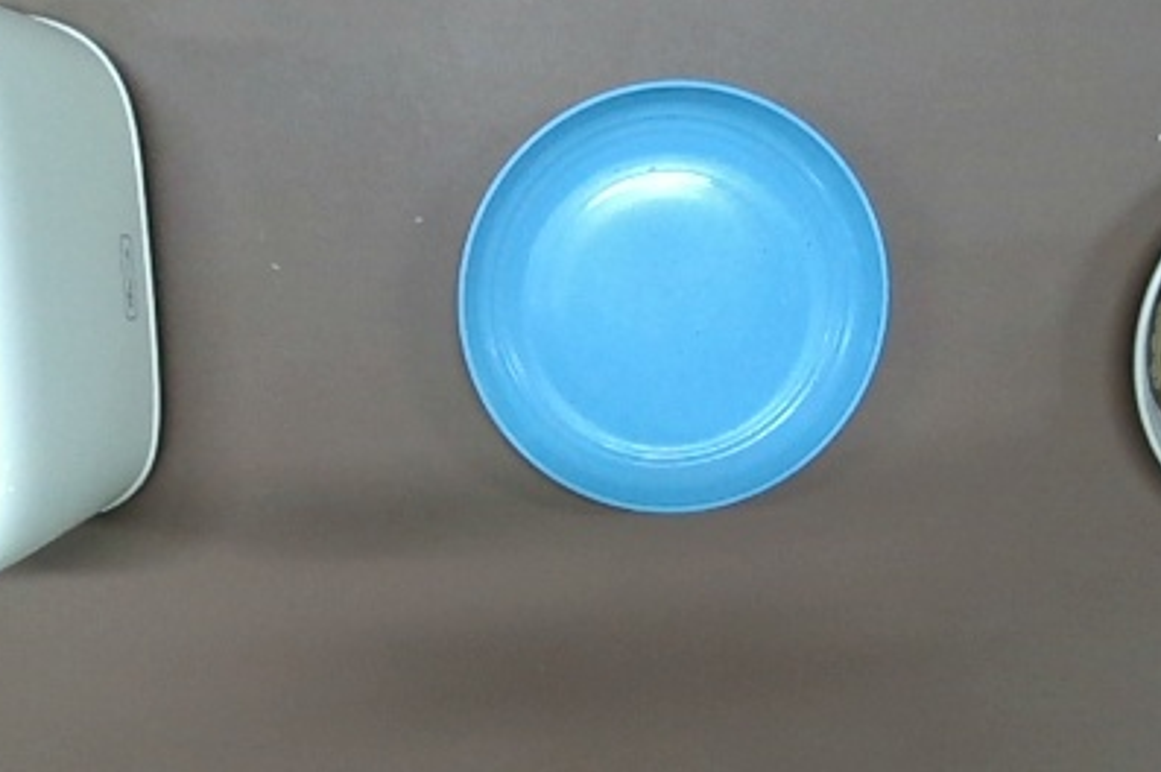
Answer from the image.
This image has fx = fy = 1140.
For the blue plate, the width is 199mm.
